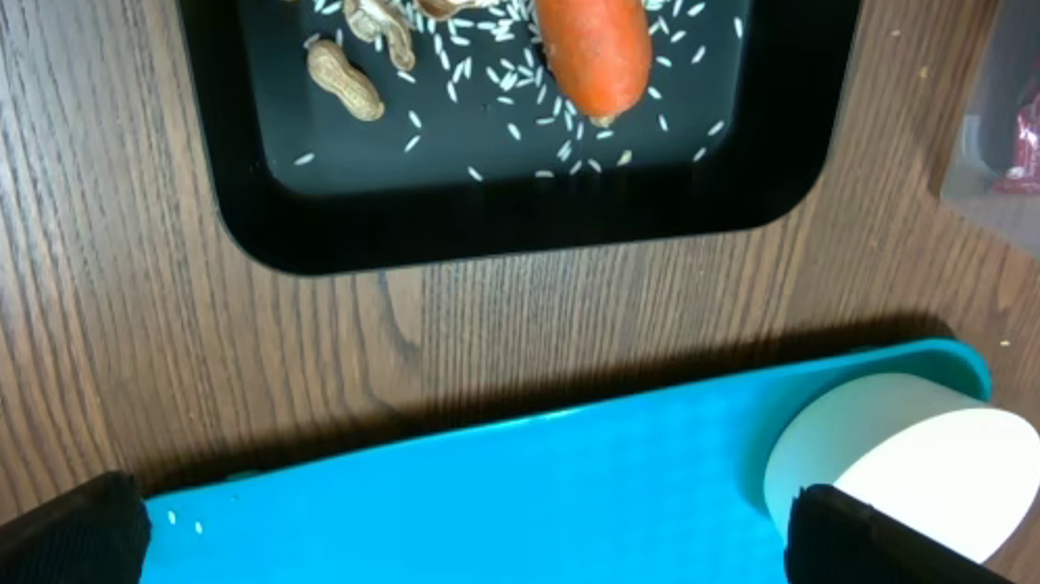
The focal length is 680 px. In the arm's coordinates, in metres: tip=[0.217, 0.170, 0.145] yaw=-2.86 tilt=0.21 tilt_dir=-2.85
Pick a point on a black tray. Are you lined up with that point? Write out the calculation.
Black tray: at (390, 207)
Spot straight below the gripper: (373, 177)
Error right in the image ≈ 0.005 m
Error up in the image ≈ -0.010 m
Image right, in the arm's axes = (cos(yaw), sin(yaw)) = (cos(-2.86), sin(-2.86)) = (-0.961, -0.278)
Image up, in the arm's axes = (-sin(yaw), cos(yaw)) = (0.278, -0.961)
Move = error right * image right + error up * image up = 0.005 * (-0.961, -0.278) + (-0.010) * (0.278, -0.961) = (-0.008, 0.008) m
Goal = tip + move = (0.217, 0.170) + (-0.008, 0.008) = (0.209, 0.178) m
Length of the move = sqrt((-0.008)^2 + 0.008^2) = 0.011 m
Lined up (within 0.02 m)? 0.011 < 0.02, so yes
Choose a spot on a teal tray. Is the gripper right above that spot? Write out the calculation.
Teal tray: at (565, 526)
Spot straight below the gripper: (373, 177)
Error right in the image ≈ 0.082 m
Error up in the image ≈ -0.178 m
Image right, in the arm's axes = (cos(yaw), sin(yaw)) = (cos(-2.86), sin(-2.86)) = (-0.961, -0.278)
Image up, in the arm's axes = (-sin(yaw), cos(yaw)) = (0.278, -0.961)
Move = error right * image right + error up * image up = 0.082 * (-0.961, -0.278) + (-0.178) * (0.278, -0.961) = (-0.128, 0.148) m
Goal = tip + move = (0.217, 0.170) + (-0.128, 0.148) = (0.089, 0.318) m
Length of the move = sqrt((-0.128)^2 + 0.148^2) = 0.196 m
Lined up (within 0.02 m)? 0.196 >= 0.02, so no
